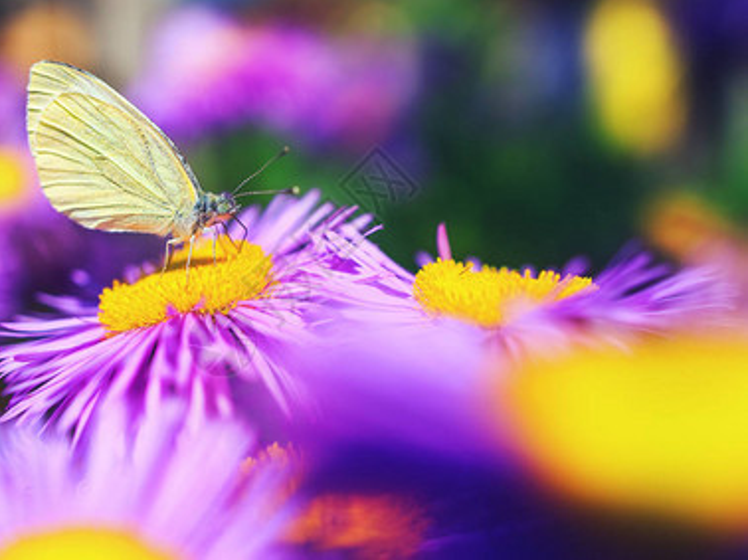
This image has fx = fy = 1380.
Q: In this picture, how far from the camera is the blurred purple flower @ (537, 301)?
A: about 14.1 cm
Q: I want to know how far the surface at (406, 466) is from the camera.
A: about 11.8 cm
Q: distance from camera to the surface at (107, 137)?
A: about 20.2 cm
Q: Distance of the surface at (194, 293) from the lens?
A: about 17.4 cm
